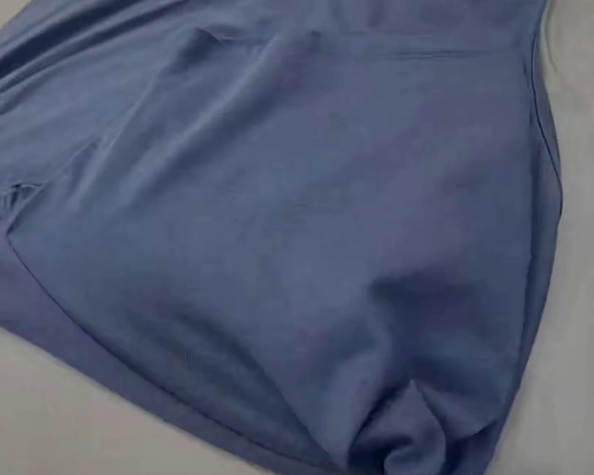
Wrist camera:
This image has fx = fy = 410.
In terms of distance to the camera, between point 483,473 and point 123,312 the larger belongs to point 123,312.
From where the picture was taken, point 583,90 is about 17.8 cm away.
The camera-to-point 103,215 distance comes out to 19.5 cm.
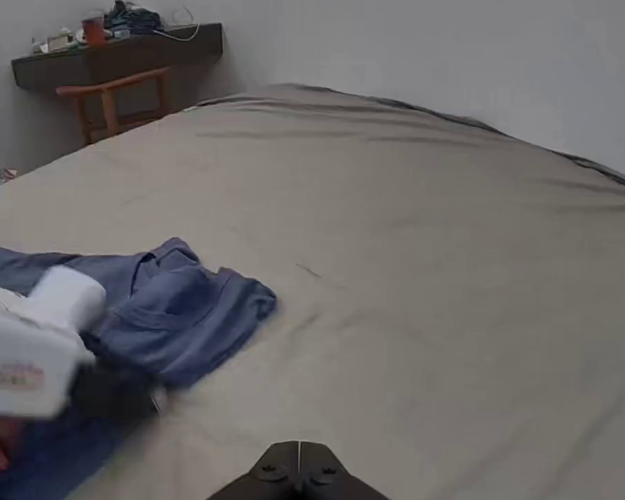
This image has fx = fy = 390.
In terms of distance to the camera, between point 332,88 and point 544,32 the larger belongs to point 332,88.
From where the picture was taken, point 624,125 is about 82.5 cm away.
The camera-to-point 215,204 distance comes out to 61.5 cm.
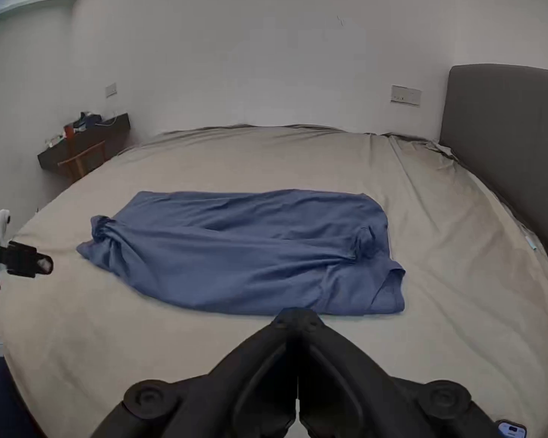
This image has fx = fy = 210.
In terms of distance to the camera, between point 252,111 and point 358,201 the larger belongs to point 252,111.
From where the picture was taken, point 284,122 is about 120.2 cm away.
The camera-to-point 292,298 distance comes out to 27.4 cm.
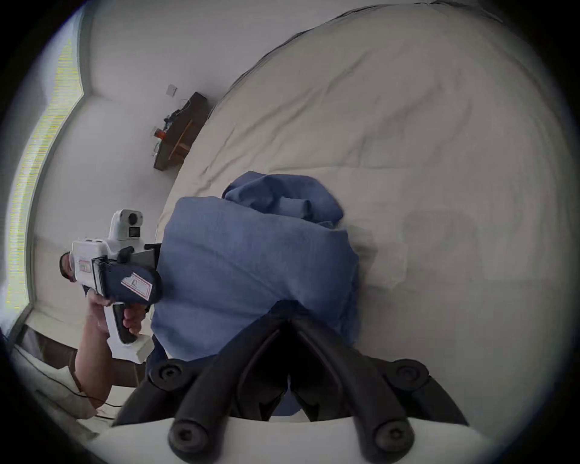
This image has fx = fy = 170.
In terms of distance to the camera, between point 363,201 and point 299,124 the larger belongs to point 299,124.
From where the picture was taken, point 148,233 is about 167.1 cm away.
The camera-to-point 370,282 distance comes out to 9.7 cm.
